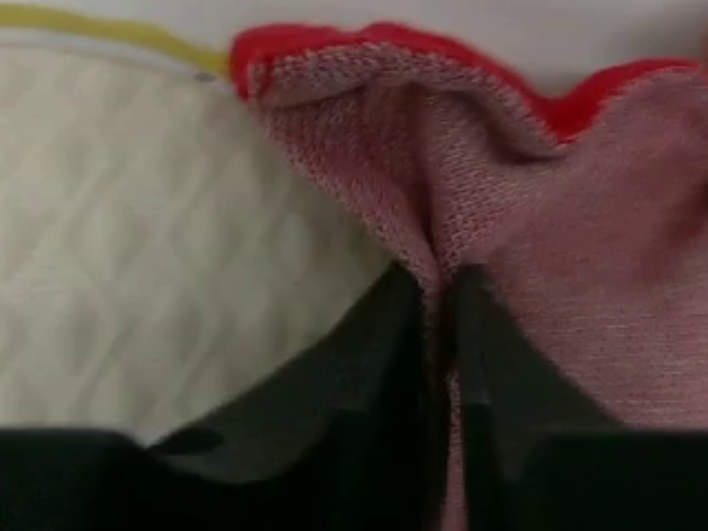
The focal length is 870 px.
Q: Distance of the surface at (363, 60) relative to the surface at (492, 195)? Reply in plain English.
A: Measured in 3D, the distance from the surface at (492, 195) to the surface at (363, 60) is 3.8 centimeters.
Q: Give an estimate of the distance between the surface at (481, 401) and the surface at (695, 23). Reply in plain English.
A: Taking depth into account, the surface at (481, 401) and the surface at (695, 23) are 25.0 centimeters apart.
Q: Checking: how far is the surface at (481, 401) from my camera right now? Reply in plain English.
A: The depth of the surface at (481, 401) is 8.7 centimeters.
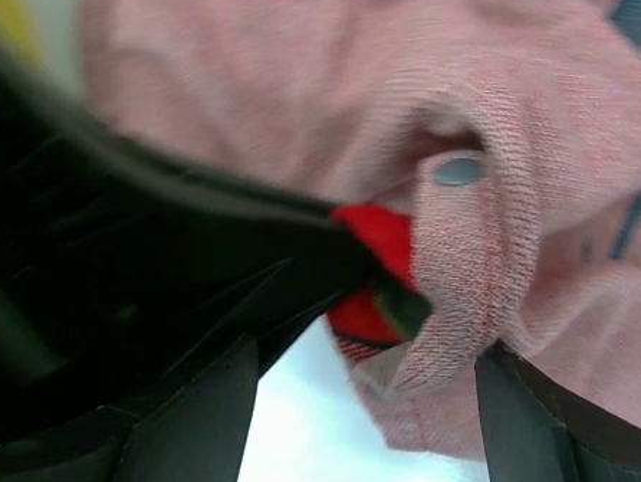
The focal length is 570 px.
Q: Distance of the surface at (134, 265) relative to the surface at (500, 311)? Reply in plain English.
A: Measured in 3D, the distance from the surface at (500, 311) to the surface at (134, 265) is 8.2 centimeters.
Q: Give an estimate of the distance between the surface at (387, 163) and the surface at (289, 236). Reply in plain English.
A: Taking depth into account, the surface at (387, 163) and the surface at (289, 236) are 4.2 centimeters apart.
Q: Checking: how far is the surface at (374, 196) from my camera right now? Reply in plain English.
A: The depth of the surface at (374, 196) is 18.7 centimeters.
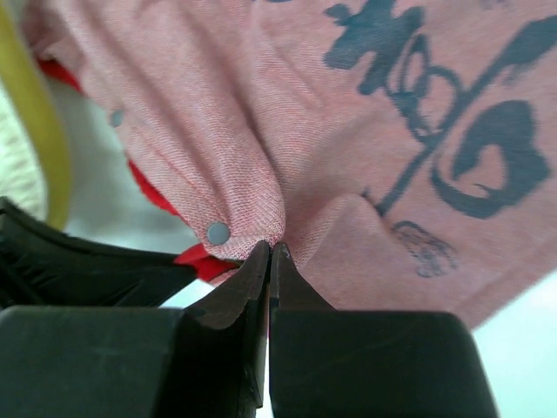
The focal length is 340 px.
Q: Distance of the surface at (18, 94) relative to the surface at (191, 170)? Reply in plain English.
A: Measured in 3D, the distance from the surface at (191, 170) to the surface at (18, 94) is 14.2 centimeters.
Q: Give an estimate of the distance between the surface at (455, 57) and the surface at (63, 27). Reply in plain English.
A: Taking depth into account, the surface at (455, 57) and the surface at (63, 27) are 29.9 centimeters apart.
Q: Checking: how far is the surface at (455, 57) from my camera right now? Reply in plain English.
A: The depth of the surface at (455, 57) is 25.6 centimeters.
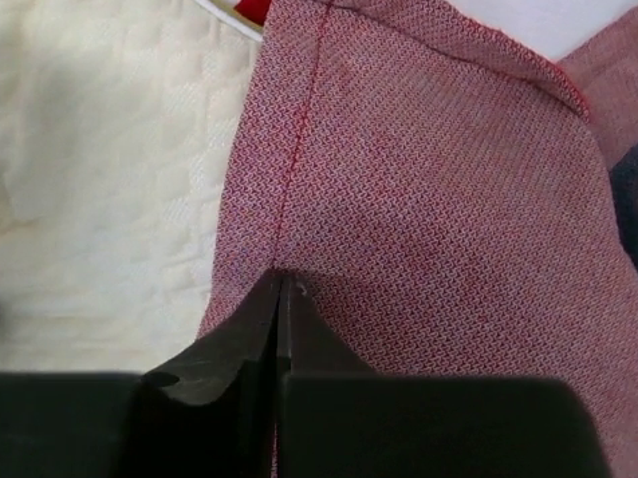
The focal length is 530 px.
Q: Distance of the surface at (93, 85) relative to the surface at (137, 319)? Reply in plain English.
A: Measured in 3D, the distance from the surface at (137, 319) to the surface at (93, 85) is 8.7 centimeters.
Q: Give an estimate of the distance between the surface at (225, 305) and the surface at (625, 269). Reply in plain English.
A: Taking depth into account, the surface at (225, 305) and the surface at (625, 269) are 12.3 centimeters apart.
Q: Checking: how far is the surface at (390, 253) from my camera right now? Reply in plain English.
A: The depth of the surface at (390, 253) is 14.7 centimeters.
